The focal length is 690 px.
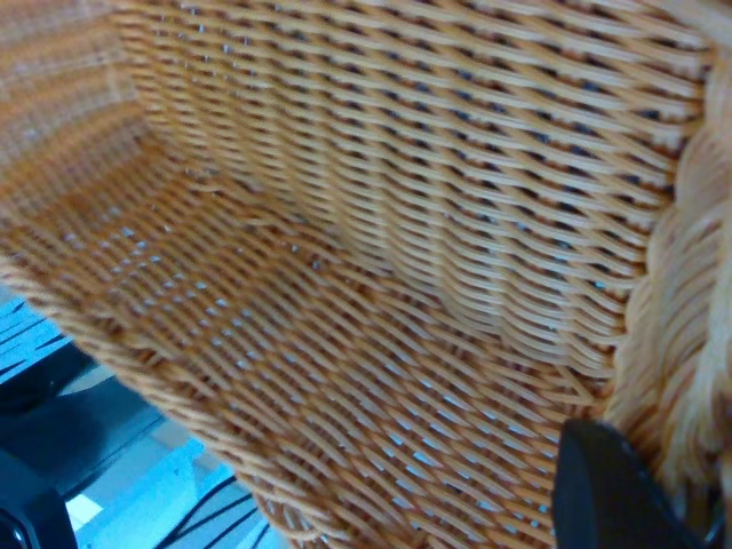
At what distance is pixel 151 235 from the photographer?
31.6 centimetres

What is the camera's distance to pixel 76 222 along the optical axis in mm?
318

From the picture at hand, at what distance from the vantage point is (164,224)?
0.320 meters

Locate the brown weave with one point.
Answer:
(376, 230)
